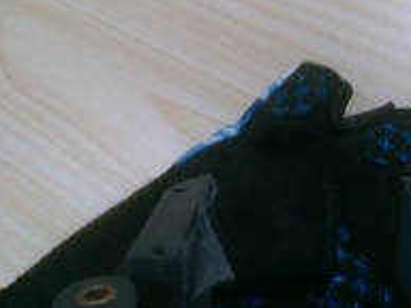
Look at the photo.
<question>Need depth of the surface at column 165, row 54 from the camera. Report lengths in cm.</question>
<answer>16.2cm</answer>
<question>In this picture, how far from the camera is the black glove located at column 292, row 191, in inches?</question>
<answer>3.9in</answer>
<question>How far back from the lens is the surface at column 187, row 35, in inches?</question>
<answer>6.5in</answer>
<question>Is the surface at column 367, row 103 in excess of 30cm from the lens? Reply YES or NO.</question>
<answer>NO</answer>
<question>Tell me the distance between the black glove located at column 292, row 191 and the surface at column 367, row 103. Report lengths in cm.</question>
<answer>6.0cm</answer>
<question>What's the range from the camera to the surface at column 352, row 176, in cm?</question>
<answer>9.9cm</answer>
